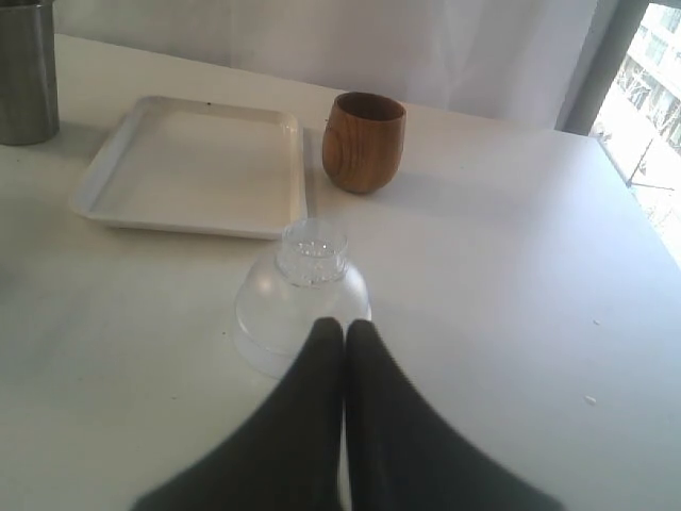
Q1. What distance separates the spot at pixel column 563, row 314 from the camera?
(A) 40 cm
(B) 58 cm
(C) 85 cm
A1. A

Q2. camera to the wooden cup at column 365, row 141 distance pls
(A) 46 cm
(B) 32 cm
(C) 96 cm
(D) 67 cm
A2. A

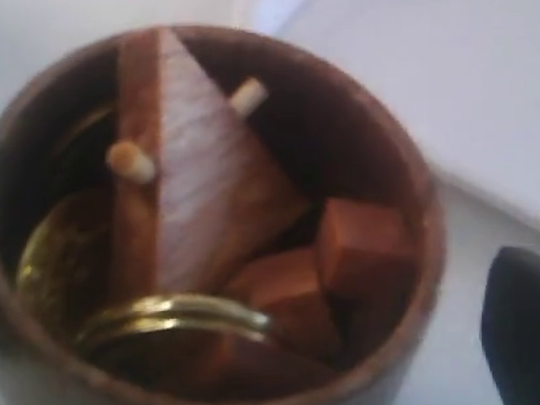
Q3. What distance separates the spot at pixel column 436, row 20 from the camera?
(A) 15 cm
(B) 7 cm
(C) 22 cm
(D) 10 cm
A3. C

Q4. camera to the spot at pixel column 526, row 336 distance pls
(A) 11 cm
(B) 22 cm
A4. A

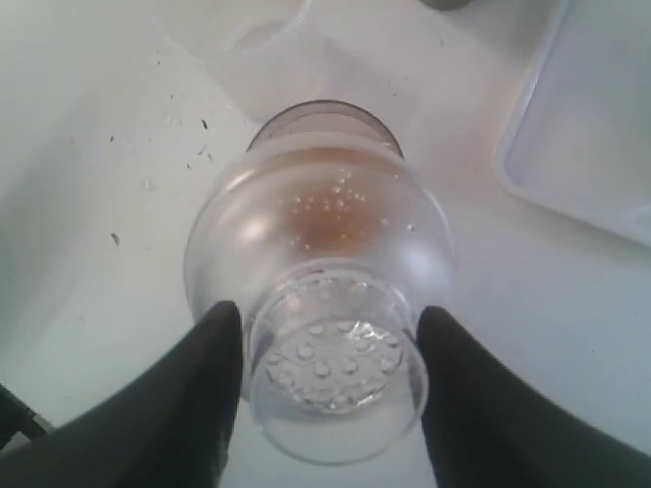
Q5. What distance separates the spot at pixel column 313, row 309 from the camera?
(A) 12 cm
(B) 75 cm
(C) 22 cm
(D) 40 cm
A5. A

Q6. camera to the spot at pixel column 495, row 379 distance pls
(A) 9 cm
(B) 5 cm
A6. A

